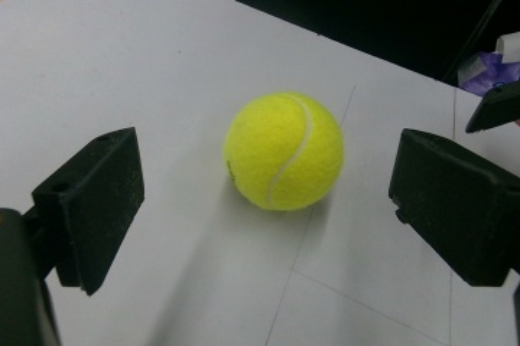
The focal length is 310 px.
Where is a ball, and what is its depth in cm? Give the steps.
Pixel: (283, 152)
Endpoints: (223, 152), (343, 152)
Apparent size = 343 - 223 = 120 px
Real size ≈ 6.3 cm
Distance = focal length * real size / apparent size = 310 * 6.3 / 120 = 16.3 cm
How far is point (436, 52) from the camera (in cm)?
72.6
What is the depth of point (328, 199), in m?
0.209
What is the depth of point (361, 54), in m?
0.324
